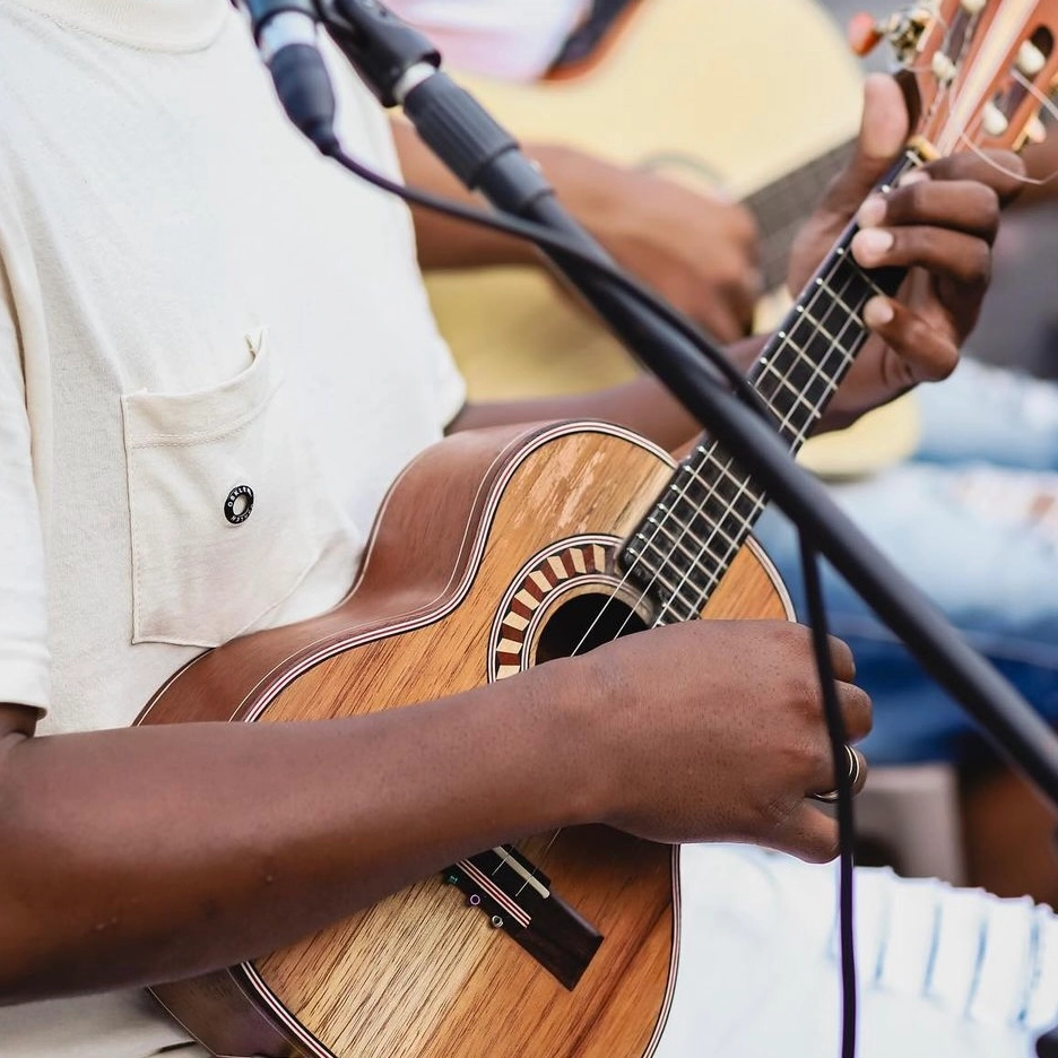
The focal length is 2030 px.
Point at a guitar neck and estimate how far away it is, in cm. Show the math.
Position in the image: (794, 405)
Edges: (658, 622), (855, 228)
Apparent span = √((855 − 658)² + (622 − 228)²) = 441 px
Physical span ≈ 19.4 cm
Depth = focal length × physical span ÷ apparent span = 2030 × 19.4 ÷ 441 = 89.3 cm
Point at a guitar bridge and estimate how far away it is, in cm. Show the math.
Position in the image: (528, 911)
Edges: (466, 859), (587, 964)
Apparent span = √((587 − 466)² + (964 − 859)²) = 160 px
Physical span ≈ 6.5 cm
Depth = focal length × physical span ÷ apparent span = 2030 × 6.5 ÷ 160 = 82.5 cm
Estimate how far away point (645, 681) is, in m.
0.782
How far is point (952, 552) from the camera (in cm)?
126.2
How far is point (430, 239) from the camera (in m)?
1.313
